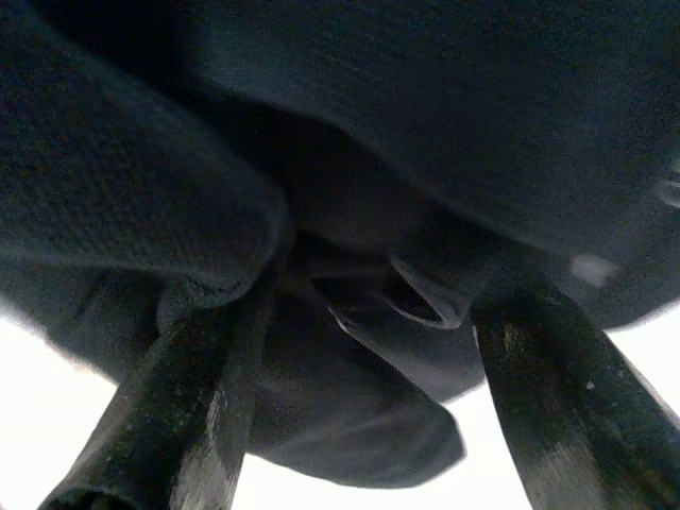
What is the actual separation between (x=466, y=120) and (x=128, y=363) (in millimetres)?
81

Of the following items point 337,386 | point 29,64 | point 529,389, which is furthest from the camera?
point 337,386

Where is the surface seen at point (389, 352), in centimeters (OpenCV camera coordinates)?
(1.8, 3.2, 15.1)

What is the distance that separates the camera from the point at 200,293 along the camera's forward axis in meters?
0.07

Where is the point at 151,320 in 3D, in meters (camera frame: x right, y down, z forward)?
(-0.039, 0.012, 0.088)

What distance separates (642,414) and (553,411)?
0.042 ft

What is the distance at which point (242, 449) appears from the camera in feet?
0.25

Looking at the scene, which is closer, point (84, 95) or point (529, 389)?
point (84, 95)

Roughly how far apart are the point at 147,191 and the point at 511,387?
69 millimetres

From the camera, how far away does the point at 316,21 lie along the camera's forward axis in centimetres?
5.1

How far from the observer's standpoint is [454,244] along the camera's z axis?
0.259 feet

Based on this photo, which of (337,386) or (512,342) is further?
(337,386)

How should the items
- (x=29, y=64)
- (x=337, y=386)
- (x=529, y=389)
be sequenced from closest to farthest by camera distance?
(x=29, y=64) < (x=529, y=389) < (x=337, y=386)

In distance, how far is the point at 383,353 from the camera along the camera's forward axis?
0.15 meters

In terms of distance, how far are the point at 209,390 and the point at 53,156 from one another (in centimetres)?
3.7

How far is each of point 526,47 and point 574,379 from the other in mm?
46

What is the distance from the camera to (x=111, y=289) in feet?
0.27

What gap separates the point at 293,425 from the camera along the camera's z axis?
0.437 feet

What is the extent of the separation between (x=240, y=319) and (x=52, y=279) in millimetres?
37

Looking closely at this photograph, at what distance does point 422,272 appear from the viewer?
0.09 meters

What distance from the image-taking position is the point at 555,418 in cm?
6.5

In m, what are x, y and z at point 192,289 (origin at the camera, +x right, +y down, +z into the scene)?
(-0.024, 0.005, 0.071)

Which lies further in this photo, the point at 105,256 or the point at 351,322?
the point at 351,322
